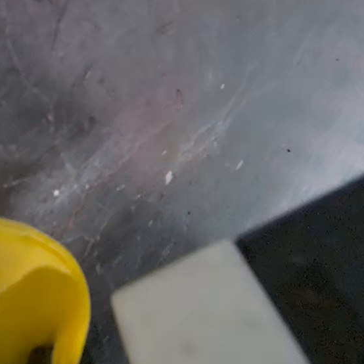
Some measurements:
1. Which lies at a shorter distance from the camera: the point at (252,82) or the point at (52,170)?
point at (52,170)
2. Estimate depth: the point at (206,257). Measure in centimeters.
7.0
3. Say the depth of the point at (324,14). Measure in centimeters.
19.4
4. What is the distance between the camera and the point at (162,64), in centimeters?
11.1
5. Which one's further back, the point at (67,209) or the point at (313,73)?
point at (313,73)
